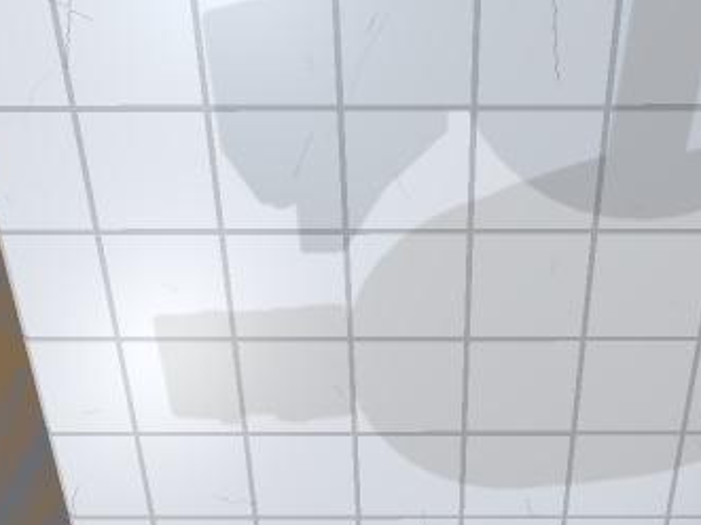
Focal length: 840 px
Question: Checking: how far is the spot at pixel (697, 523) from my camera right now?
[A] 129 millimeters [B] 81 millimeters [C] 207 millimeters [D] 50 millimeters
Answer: [C]

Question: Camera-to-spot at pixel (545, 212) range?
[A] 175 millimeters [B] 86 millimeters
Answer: [A]

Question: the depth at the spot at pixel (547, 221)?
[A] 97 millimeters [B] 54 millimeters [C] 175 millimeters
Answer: [C]

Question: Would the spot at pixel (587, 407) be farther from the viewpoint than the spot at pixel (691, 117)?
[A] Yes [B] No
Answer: [A]

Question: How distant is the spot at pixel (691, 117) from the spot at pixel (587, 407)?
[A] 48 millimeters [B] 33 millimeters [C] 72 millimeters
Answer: [C]

